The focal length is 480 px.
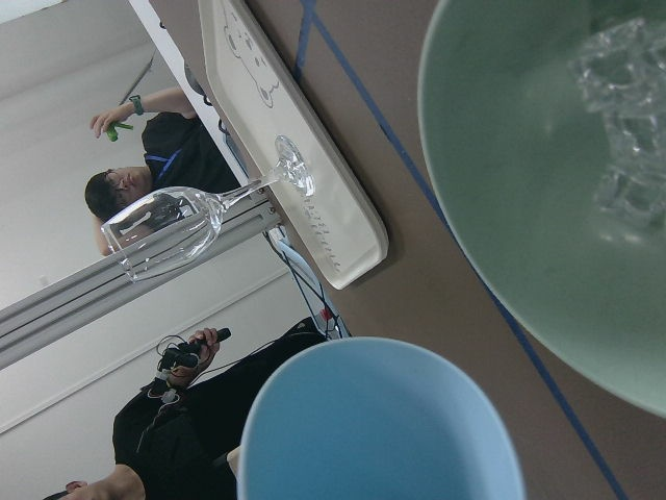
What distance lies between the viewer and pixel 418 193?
0.317 metres

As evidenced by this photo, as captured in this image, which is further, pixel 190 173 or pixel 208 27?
pixel 190 173

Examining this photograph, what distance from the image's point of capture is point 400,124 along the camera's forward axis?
294 millimetres

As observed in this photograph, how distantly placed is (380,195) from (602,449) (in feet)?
0.713

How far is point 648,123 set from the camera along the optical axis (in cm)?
15.6

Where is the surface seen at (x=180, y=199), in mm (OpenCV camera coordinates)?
(-144, -50, 455)

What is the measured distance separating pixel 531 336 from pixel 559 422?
0.222 ft

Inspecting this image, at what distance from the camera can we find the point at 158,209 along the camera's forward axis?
0.449 metres

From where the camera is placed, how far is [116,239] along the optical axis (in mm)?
444

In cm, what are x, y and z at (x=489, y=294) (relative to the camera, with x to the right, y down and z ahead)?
(9.8, 2.6, 30.3)

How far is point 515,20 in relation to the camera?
5.93 inches

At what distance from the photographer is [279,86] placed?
17.10 inches

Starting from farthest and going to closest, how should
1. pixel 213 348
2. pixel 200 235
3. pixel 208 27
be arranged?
pixel 213 348 > pixel 208 27 > pixel 200 235

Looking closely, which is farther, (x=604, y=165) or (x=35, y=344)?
(x=35, y=344)

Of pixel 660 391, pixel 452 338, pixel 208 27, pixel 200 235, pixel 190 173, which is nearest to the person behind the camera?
pixel 660 391

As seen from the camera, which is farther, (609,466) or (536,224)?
(609,466)

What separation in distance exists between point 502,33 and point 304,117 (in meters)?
0.248

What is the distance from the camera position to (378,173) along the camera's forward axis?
35.3 cm

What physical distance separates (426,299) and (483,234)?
21.2 centimetres

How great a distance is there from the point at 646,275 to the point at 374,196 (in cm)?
23.4

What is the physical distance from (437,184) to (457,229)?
0.019 m

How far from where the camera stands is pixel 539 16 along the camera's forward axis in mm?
152

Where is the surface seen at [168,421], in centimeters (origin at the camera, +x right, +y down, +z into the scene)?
(-39.8, 40.5, 116.2)
